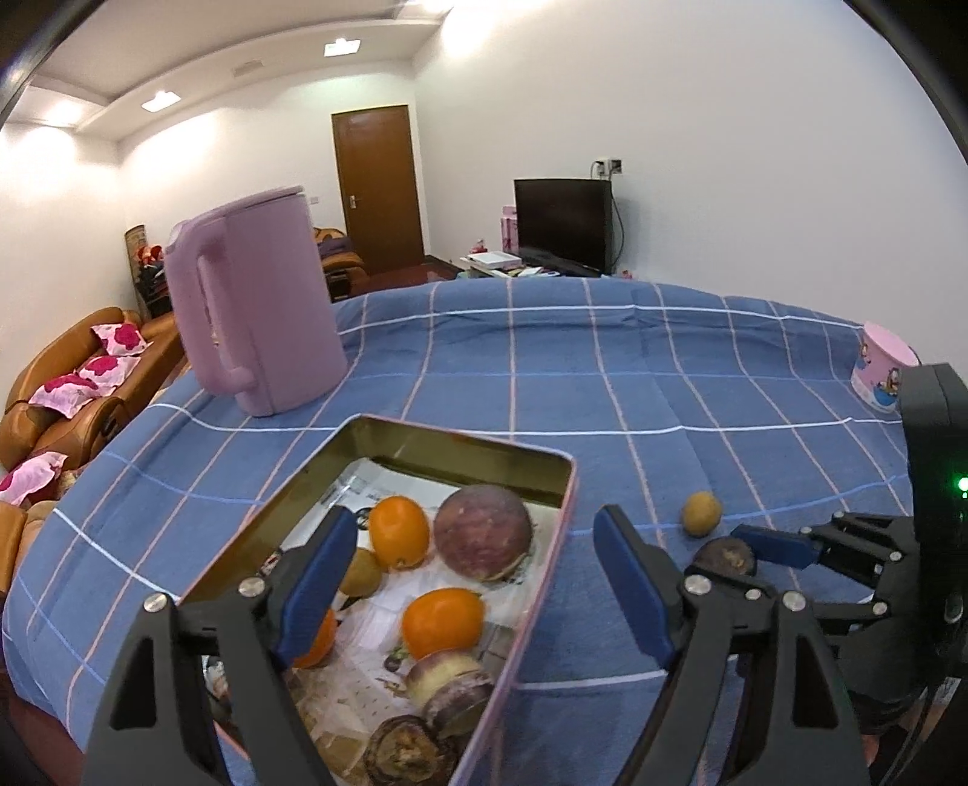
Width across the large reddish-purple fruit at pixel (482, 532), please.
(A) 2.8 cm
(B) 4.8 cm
B
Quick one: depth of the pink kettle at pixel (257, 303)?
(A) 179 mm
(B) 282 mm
B
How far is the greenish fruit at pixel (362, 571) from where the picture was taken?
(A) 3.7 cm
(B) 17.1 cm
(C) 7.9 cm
B
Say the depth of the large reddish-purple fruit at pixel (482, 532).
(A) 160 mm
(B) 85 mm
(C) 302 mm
A
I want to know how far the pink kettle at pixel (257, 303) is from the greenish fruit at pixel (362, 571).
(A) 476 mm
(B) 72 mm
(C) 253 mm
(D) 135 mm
C
